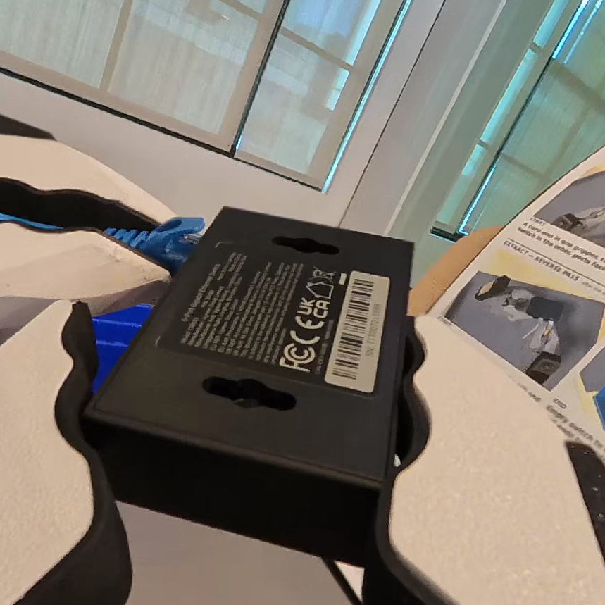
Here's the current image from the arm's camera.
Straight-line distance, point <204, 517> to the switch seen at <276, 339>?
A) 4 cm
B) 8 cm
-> A
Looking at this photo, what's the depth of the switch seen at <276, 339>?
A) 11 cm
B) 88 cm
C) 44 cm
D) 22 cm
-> A
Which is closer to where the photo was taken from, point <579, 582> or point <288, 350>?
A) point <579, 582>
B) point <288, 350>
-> A
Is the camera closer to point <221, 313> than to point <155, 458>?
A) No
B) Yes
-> A
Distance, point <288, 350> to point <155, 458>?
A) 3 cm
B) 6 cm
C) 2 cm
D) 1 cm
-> A
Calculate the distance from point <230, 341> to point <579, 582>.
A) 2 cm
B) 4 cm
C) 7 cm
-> C
